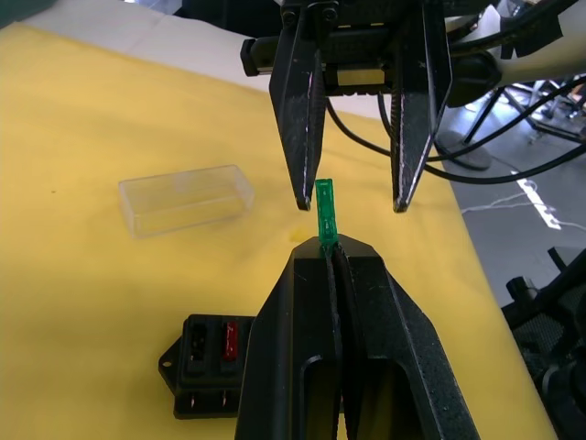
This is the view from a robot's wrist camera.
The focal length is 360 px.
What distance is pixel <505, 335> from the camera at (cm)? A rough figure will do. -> About 27 cm from the camera.
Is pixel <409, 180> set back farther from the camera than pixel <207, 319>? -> nope
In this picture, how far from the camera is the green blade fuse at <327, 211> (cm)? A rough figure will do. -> That's 9 cm.
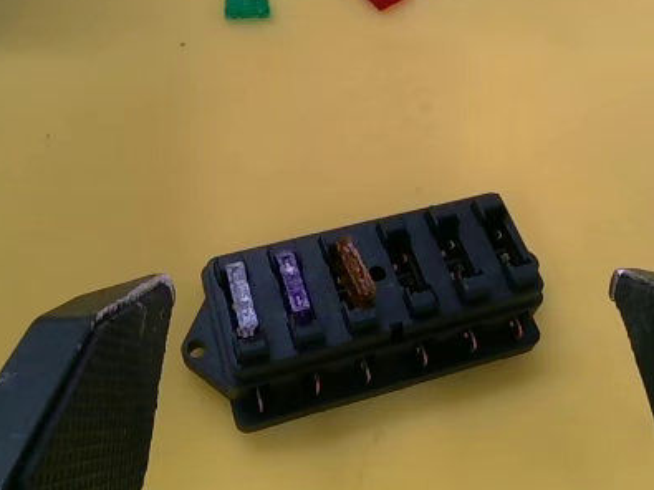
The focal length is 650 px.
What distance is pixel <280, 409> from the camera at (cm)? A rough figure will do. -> About 18 cm from the camera.
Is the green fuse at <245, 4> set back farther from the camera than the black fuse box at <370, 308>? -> yep
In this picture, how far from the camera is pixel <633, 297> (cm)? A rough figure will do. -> That's 10 cm.
